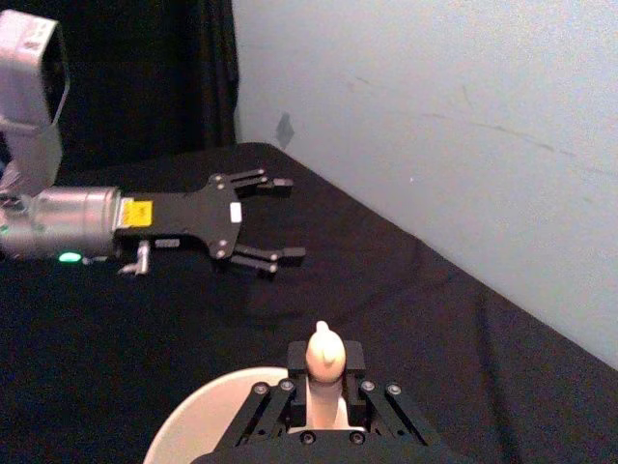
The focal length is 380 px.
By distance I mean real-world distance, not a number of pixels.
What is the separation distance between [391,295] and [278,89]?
0.484 meters

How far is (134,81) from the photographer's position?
79.6 centimetres

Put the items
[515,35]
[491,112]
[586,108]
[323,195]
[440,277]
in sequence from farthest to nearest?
[323,195], [440,277], [491,112], [515,35], [586,108]

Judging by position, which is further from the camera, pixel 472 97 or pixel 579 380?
pixel 472 97

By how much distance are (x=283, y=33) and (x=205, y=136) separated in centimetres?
33.1

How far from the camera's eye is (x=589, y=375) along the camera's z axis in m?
0.350

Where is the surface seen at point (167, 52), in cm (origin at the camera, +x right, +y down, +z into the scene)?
(-29.5, -38.1, 80.1)

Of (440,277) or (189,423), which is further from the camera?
(440,277)

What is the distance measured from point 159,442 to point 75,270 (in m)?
0.307

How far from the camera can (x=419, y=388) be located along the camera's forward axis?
1.102ft

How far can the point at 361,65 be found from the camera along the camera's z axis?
1.751ft

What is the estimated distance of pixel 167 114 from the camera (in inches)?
33.91

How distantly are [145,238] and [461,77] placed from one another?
36.3 centimetres

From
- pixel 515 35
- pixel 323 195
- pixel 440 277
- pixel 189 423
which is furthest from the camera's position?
pixel 323 195

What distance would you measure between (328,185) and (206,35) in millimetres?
432

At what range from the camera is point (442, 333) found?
388 millimetres

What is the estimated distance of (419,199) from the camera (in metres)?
0.517

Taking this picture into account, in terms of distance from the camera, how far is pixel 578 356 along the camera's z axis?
1.209 feet

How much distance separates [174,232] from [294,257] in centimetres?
9.7

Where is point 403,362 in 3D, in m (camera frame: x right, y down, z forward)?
(0.091, 0.122, 0.358)

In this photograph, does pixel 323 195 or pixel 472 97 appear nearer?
pixel 472 97

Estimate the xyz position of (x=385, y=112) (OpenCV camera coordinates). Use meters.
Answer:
(0.109, -0.165, 0.523)

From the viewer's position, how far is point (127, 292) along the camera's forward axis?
1.382ft
